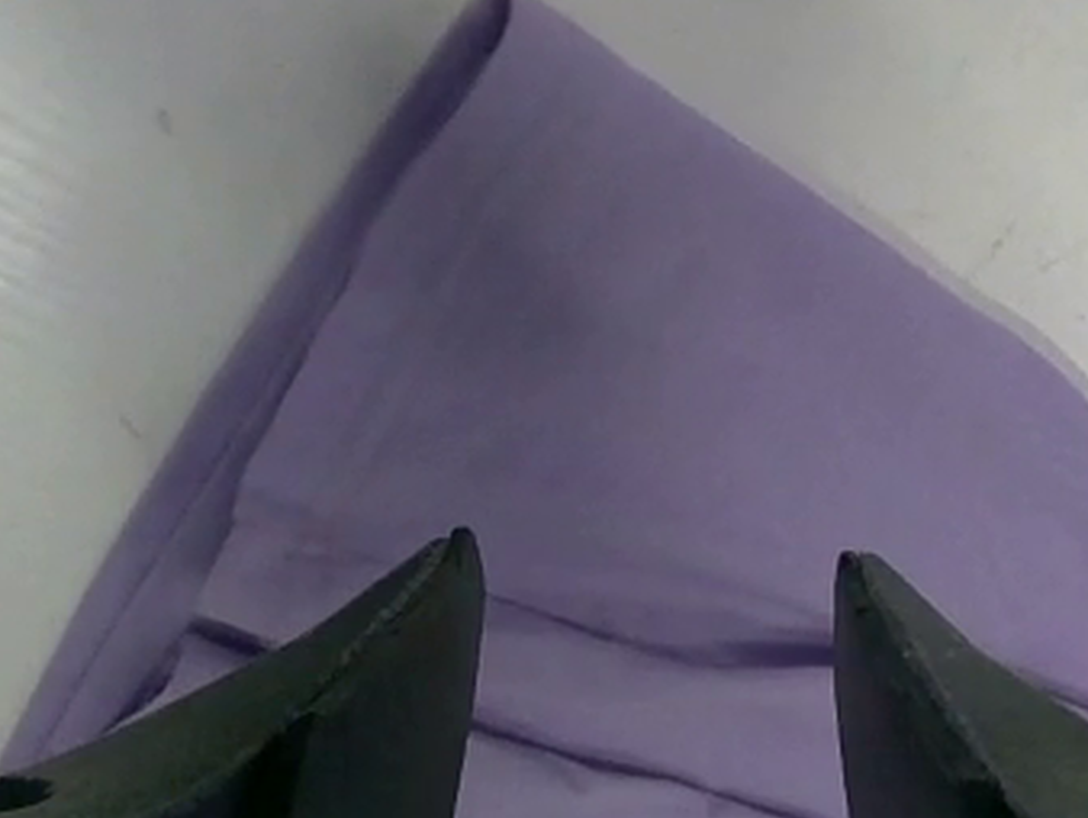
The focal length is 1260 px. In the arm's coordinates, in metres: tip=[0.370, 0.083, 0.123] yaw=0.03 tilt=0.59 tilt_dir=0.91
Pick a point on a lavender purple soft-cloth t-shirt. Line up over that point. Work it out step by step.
Lavender purple soft-cloth t-shirt: at (571, 333)
Spot straight below the gripper: (458, 296)
Gap right in the image ≈ 0.023 m
Gap up in the image ≈ -0.012 m
Image right, in the arm's axes = (cos(yaw), sin(yaw)) = (cos(0.03), sin(0.03)) = (1.000, 0.030)
Image up, in the arm's axes = (-sin(yaw), cos(yaw)) = (-0.030, 1.000)
Move = gap right × image right + gap up × image up = 0.023 × (1.000, 0.030) + (-0.012) × (-0.030, 1.000) = (0.023, -0.011) m
New position = tip + move = (0.370, 0.083) + (0.023, -0.011) = (0.393, 0.072) m
Distance to move = √(0.023² + (-0.011)²) = 0.025 m
Lined up before the move (within 0.02 m)? 0.025 ≥ 0.02, so no
